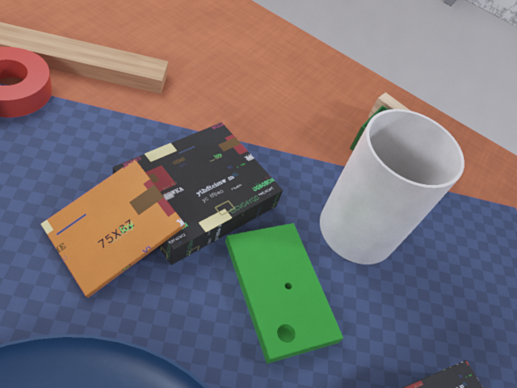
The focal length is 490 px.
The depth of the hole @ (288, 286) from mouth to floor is 0.7 cm.
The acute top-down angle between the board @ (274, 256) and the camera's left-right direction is 71 degrees.
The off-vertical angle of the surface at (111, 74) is 0 degrees.
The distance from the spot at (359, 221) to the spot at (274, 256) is 6.7 cm.
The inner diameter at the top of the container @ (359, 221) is 6.5 cm.
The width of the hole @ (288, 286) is 0.5 cm.
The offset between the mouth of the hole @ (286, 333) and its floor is 0.6 cm.
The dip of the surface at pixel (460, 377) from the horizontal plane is 0 degrees.
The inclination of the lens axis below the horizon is 51 degrees.
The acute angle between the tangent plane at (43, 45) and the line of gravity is 90 degrees.
